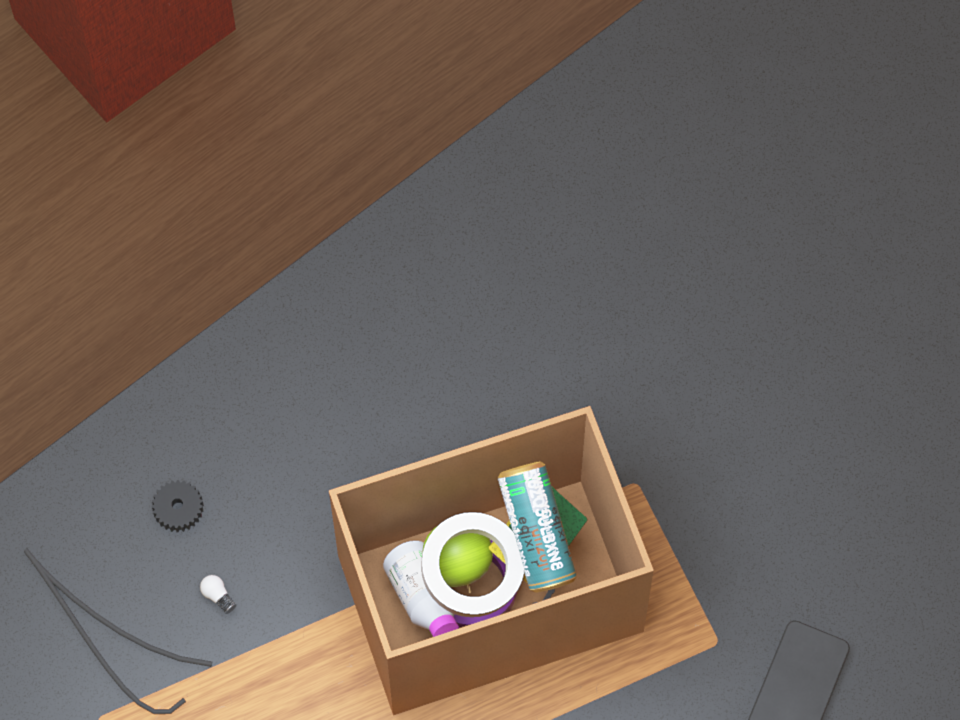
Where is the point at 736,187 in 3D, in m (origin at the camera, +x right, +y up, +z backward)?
(0.309, 0.208, -3.648)

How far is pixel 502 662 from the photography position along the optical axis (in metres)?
3.35

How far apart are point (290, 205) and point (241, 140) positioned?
0.429 ft

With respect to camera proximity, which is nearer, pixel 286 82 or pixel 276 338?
pixel 276 338

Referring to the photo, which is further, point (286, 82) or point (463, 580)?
point (286, 82)

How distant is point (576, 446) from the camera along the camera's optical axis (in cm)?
338.7

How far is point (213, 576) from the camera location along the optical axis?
3437 mm

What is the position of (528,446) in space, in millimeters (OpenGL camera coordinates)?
(53, -95, -3334)

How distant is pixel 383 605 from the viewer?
11.299ft

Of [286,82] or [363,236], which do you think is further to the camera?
[286,82]

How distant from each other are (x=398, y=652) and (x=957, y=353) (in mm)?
810

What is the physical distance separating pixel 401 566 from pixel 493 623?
0.680ft

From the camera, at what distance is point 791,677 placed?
11.173 feet

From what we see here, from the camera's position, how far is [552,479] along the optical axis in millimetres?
3461

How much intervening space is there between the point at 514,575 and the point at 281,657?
31.8cm

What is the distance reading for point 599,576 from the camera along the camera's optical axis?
345.7cm

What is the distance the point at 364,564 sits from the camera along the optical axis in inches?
136.33

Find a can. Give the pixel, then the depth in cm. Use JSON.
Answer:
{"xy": [537, 527], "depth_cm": 324.2}
